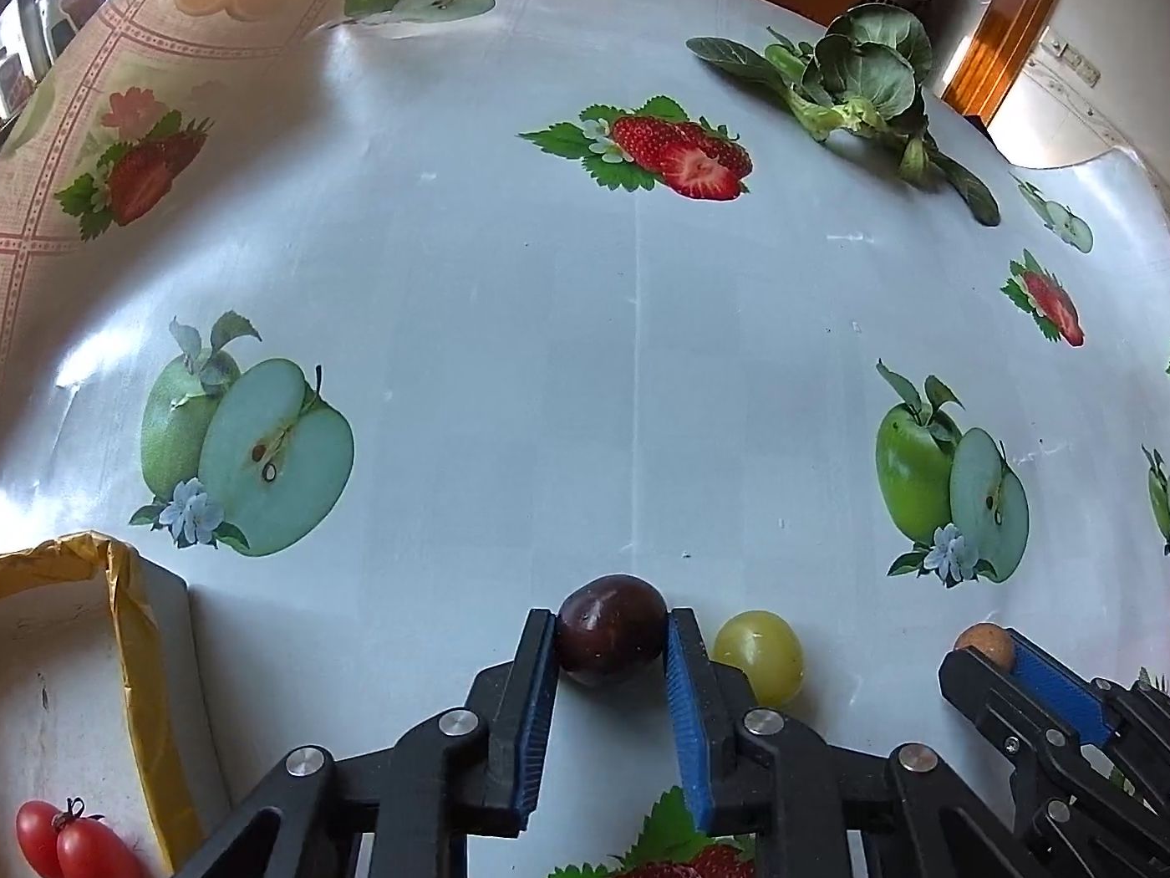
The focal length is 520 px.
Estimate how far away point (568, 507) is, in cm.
13.9
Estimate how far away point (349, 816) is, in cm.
6.3
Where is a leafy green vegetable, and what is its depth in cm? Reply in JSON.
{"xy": [864, 84], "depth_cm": 20.1}
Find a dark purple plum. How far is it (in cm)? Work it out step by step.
Position in the image: (611, 639)
Edge pixels: (587, 584), (632, 673)
Size in pixels = √((632 - 587)² + (673 - 584)²) = 100 px
Physical size ≈ 2.3 cm
Distance = focal length · physical size / size in pixels = 520 · 2.3 / 100 = 12.0 cm
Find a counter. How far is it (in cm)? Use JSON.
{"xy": [501, 345], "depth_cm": 14.5}
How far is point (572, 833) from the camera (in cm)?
11.0
